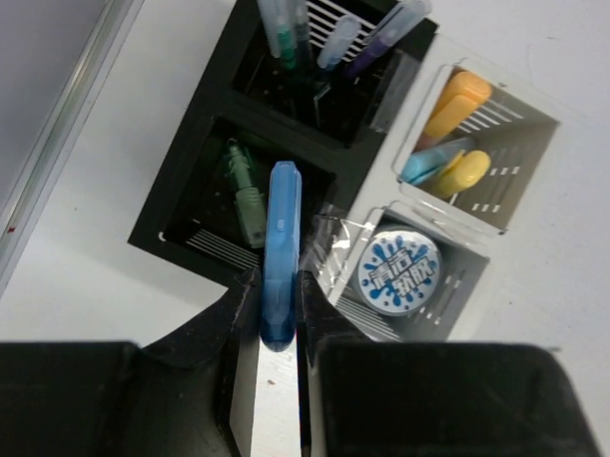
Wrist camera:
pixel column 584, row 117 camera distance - 380 mm
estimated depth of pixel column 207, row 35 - 333 mm
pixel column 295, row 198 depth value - 167 mm
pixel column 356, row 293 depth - 289 mm
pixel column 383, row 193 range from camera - 231 mm
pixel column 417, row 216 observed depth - 234 mm
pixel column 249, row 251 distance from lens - 314 mm
